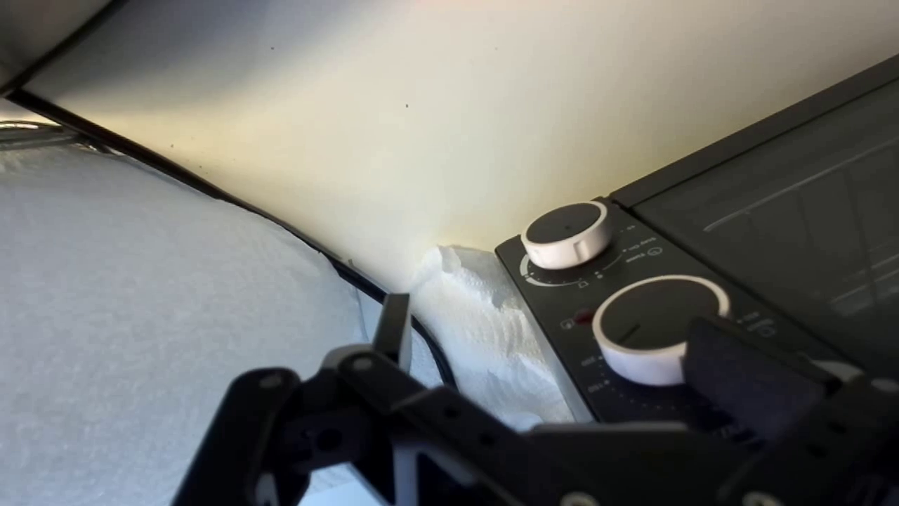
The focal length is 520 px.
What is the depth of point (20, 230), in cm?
17.8
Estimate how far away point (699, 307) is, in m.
0.157
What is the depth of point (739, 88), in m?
0.293
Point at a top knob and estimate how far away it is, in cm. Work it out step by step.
Location: (566, 236)
Edges: (526, 250), (609, 222)
Span in pixels = sqrt((609 - 526)^2 + (250 - 222)^2) = 88 px
Actual span: about 3.9 cm
Depth = focal length * actual span / span in pixels = 520 * 3.9 / 88 = 23.0 cm
